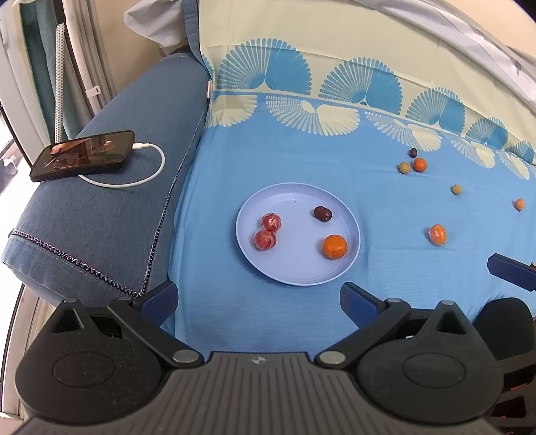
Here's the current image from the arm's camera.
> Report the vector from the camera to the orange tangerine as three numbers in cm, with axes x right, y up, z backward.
11.1, -3.5, -35.6
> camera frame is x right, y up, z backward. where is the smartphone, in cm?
-23.1, 8.9, -25.8
